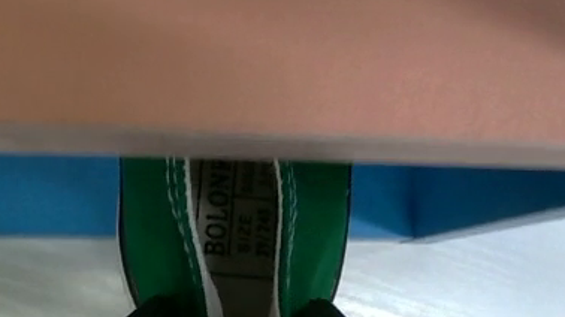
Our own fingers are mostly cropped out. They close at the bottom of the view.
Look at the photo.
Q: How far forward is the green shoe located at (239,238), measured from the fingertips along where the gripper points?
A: 0.4 in
